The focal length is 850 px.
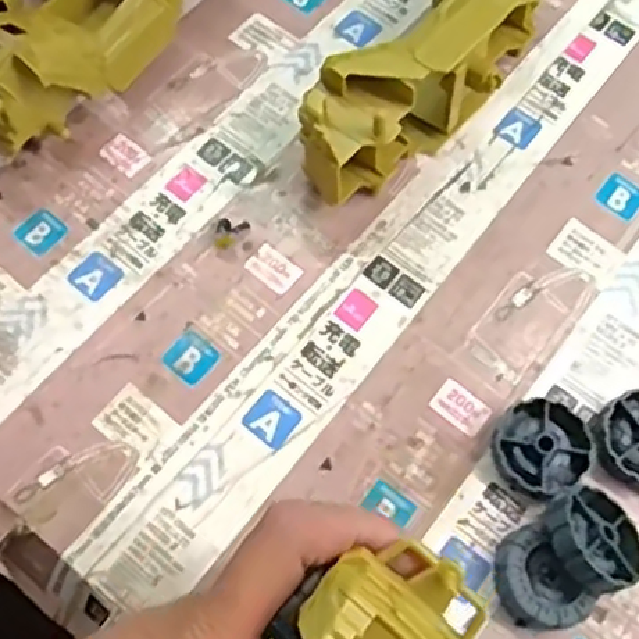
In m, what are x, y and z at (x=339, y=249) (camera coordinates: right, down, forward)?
(0.009, -0.032, 0.392)

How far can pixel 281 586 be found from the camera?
25.8 centimetres

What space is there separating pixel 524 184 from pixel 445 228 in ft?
0.15

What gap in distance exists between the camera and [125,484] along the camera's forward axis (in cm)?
34.5

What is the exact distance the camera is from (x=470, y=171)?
0.41m

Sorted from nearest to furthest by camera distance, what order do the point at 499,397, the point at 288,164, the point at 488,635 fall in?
the point at 488,635
the point at 499,397
the point at 288,164

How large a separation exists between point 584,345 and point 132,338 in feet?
0.66

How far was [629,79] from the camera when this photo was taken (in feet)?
1.44

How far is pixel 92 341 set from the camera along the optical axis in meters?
0.37

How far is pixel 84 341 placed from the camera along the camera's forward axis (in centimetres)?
36.9

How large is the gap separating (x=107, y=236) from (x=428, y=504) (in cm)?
18.7

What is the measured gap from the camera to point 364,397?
1.202 ft

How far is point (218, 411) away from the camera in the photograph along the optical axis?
1.175ft

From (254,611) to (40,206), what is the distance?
23.0 cm

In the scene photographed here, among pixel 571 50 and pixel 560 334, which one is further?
pixel 571 50

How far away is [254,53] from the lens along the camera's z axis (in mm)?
436

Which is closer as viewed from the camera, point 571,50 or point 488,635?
point 488,635

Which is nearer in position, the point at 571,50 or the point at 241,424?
the point at 241,424

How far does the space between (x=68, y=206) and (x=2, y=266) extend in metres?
0.04

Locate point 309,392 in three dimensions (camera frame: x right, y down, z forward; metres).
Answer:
(-0.005, 0.031, 0.365)

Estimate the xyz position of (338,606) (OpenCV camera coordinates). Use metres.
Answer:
(0.005, 0.079, 0.238)

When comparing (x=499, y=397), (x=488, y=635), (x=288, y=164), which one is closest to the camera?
(x=488, y=635)

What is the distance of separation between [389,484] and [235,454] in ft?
0.21
